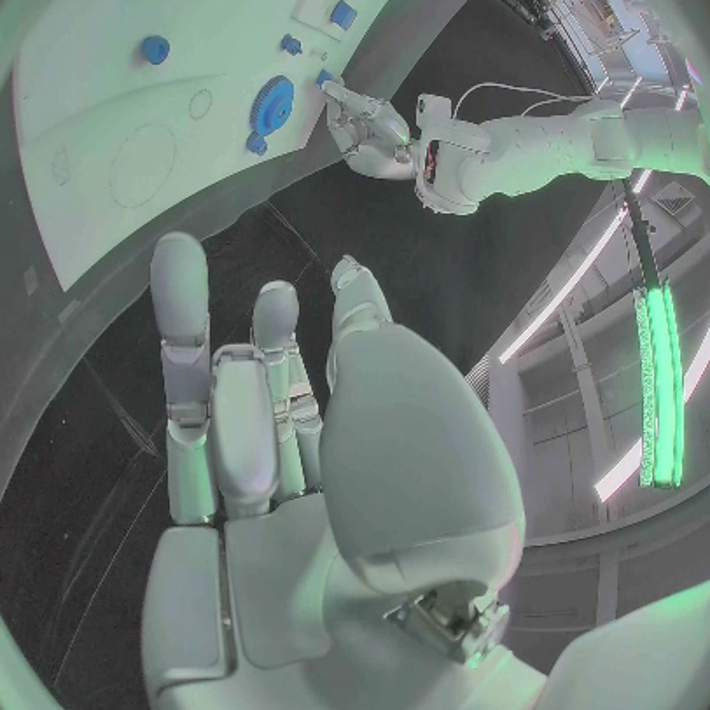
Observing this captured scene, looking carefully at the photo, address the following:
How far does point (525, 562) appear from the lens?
131.4 cm

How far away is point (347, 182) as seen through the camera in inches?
33.46

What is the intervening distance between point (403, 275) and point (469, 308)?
15.44 inches

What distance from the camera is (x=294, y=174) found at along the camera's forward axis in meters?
0.41

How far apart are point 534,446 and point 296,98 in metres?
2.97

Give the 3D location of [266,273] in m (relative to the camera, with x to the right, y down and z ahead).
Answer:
(-0.317, -0.235, 0.792)

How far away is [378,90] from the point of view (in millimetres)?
414

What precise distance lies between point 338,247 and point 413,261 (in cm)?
34.1

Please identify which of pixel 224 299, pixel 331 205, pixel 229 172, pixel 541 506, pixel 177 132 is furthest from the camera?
pixel 541 506

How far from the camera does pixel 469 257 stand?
3.295ft

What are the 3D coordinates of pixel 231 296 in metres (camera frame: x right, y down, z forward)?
(-0.414, -0.158, 0.716)

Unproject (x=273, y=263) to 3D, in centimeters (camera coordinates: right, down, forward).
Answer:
(-30.1, -27.4, 81.7)

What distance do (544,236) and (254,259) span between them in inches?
53.98

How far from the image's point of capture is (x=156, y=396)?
0.53 metres

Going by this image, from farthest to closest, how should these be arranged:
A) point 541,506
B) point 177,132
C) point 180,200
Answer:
1. point 541,506
2. point 180,200
3. point 177,132

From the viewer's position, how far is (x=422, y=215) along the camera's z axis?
919 mm

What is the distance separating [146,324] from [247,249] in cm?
40.1

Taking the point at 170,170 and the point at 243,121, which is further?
the point at 243,121

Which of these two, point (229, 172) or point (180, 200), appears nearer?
point (180, 200)

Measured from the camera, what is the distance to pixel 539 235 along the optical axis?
3.055 ft

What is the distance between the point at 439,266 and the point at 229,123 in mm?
1013

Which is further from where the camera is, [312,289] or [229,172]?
[312,289]

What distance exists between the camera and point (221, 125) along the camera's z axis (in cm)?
16.1
